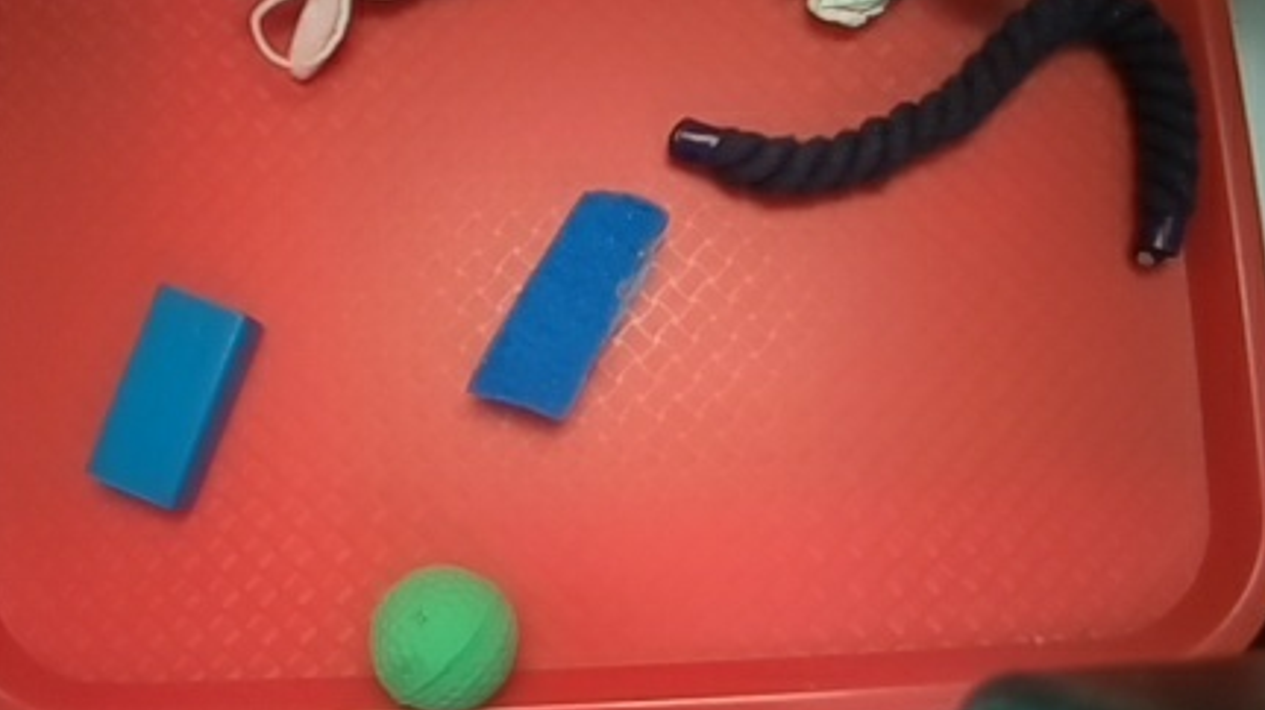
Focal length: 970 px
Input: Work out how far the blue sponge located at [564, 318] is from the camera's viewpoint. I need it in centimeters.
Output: Depth: 28.2 cm.
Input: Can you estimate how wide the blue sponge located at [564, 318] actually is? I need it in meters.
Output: Approximately 0.028 m.
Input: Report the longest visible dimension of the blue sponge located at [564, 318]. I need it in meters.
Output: I'd say 0.070 m.
